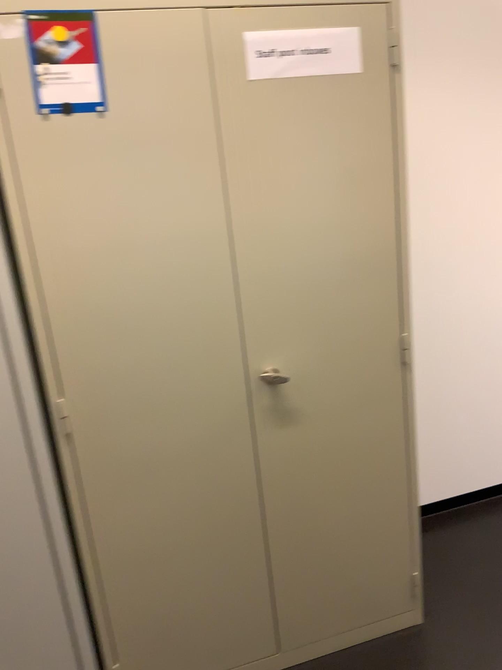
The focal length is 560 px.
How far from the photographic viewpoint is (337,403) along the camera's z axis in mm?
1598

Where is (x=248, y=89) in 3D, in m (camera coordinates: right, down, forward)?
(0.00, -0.57, 1.34)

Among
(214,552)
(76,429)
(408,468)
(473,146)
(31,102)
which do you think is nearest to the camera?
(31,102)

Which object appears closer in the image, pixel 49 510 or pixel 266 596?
pixel 49 510

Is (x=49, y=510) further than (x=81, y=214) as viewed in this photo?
Yes

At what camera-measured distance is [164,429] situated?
1464 millimetres

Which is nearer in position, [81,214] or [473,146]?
[81,214]

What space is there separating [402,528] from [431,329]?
826mm

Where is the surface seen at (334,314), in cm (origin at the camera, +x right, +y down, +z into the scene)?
(23, -4, 153)

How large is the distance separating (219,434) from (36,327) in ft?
1.80

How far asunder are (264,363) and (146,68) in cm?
78

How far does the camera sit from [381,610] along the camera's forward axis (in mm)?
1801

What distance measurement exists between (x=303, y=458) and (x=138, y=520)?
0.49 meters

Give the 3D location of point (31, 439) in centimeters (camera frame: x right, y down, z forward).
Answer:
(-53, 27, 136)

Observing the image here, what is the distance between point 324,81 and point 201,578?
4.53 ft

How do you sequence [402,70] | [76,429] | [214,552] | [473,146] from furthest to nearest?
[473,146]
[402,70]
[214,552]
[76,429]

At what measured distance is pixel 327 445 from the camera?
5.31 feet

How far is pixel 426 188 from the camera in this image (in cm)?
213

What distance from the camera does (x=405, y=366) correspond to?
1.63 metres

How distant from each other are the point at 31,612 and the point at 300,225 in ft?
4.03

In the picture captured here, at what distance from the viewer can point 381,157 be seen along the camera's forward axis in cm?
147

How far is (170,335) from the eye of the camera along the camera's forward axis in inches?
55.8

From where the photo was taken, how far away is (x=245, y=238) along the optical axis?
142cm
